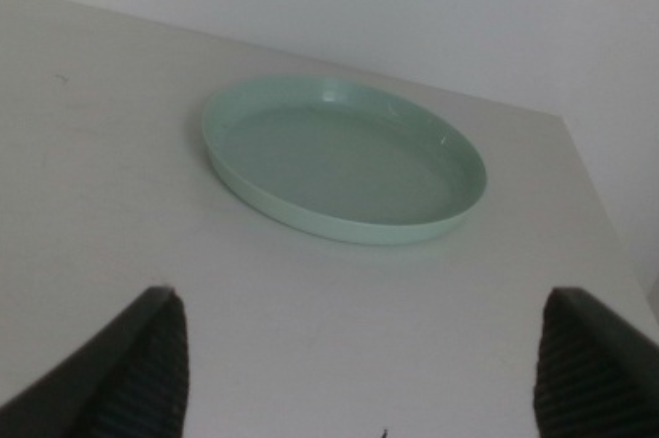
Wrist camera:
If the jaws kept going straight ahead, would they pass within 5 cm of the mint green bowl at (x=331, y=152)?
[A] Yes [B] No
B
What's the forward offset of the mint green bowl from the fingertips along the tool axis?
[A] 9.8 cm [B] 74.3 cm [C] 19.3 cm [D] 37.8 cm
D
